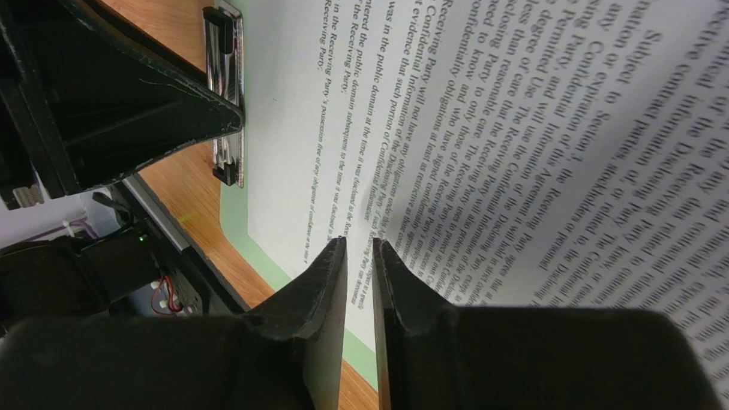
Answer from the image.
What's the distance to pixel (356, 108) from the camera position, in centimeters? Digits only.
14.8
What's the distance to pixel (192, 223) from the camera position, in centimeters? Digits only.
33.4
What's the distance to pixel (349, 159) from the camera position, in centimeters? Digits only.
16.2
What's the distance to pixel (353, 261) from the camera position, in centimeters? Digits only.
18.9
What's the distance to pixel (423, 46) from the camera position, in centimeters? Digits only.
12.0
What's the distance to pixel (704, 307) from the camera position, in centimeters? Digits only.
9.8
